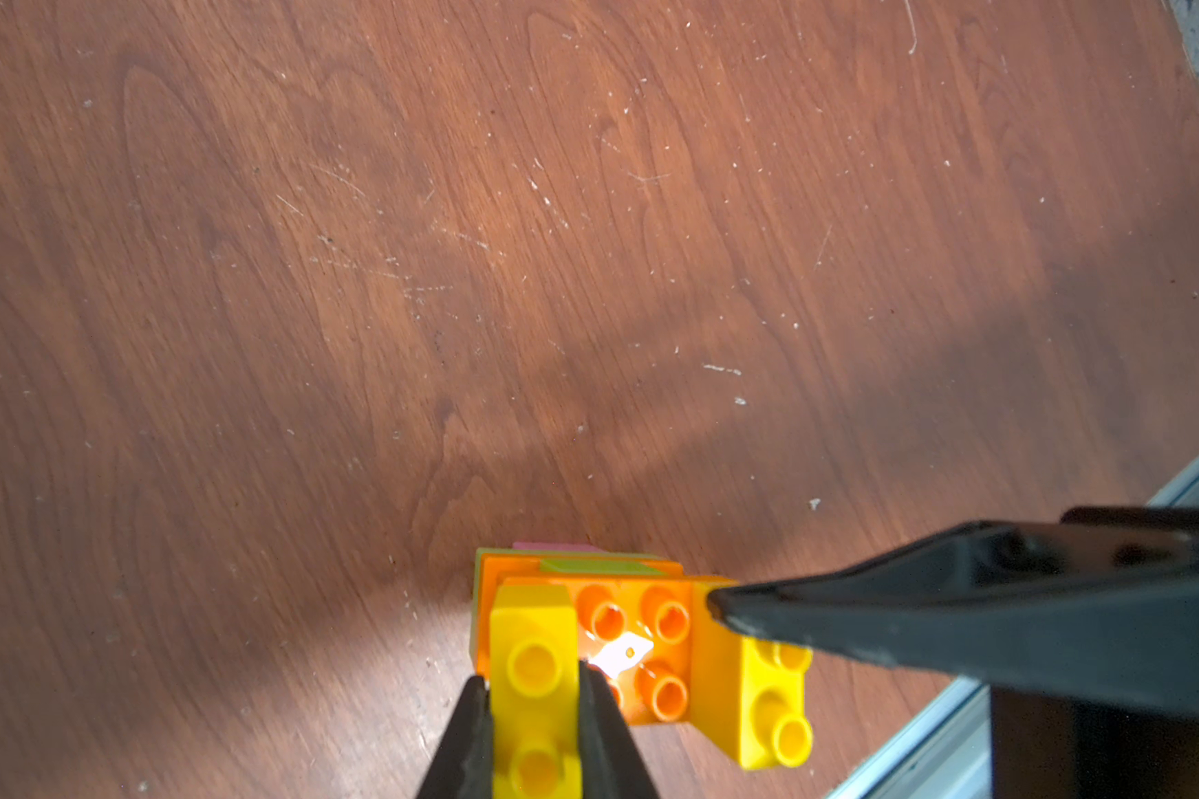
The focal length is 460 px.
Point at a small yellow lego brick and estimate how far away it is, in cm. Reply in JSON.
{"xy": [530, 620], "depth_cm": 7.8}
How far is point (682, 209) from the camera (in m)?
0.202
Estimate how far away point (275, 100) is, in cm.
16.4
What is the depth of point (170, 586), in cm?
14.4
